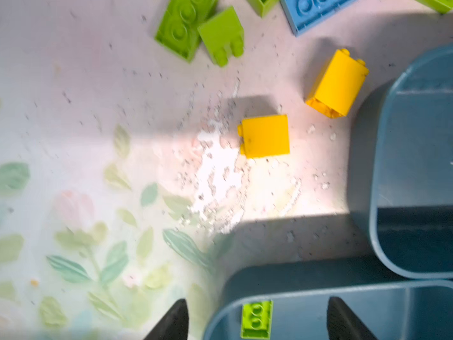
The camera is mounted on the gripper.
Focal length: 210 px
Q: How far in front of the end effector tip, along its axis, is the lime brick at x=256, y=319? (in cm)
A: Along the tool axis, the lime brick at x=256, y=319 sits beyond the tool tip by 8.4 cm.
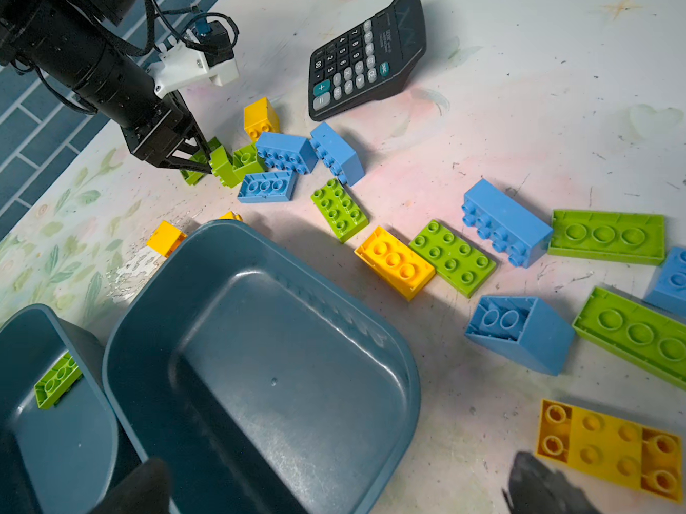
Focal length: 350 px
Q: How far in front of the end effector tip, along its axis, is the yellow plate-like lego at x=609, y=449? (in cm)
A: Along the tool axis, the yellow plate-like lego at x=609, y=449 sits beyond the tool tip by 6.4 cm.
